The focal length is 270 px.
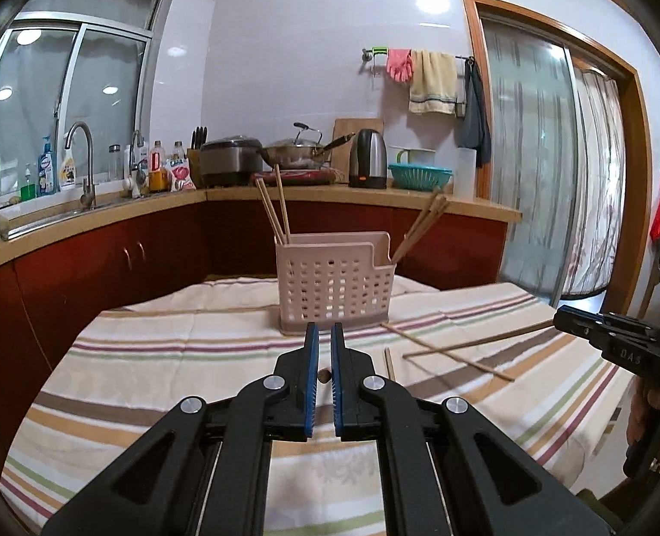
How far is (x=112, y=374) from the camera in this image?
0.847 feet

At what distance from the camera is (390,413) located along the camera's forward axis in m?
0.064

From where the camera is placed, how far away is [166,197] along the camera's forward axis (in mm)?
753

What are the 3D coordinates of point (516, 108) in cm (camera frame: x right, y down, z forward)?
(112.4, -94.9, 107.6)

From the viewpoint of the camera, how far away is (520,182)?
1.219 m

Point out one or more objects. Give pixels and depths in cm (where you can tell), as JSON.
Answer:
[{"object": "glass sliding door", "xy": [540, 160]}, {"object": "kitchen counter", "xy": [325, 195], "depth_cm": 81.5}, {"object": "pink perforated utensil holder", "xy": [336, 285], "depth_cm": 38.8}, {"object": "striped tablecloth", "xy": [174, 367], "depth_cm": 30.4}]

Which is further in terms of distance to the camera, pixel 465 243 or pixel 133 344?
pixel 465 243

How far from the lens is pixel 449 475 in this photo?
0.048 metres

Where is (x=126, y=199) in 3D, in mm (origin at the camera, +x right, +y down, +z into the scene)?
(-908, -305, 902)

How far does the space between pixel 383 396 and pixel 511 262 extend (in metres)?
1.737

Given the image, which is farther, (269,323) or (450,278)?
(450,278)

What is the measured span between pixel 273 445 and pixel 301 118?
1471mm

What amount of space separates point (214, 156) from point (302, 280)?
3.082 ft

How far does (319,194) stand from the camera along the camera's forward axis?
2.691 feet

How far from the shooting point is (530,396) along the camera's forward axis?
25.0cm

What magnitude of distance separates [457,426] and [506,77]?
1866mm

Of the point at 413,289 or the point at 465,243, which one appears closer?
the point at 413,289

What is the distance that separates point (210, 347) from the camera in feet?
1.174
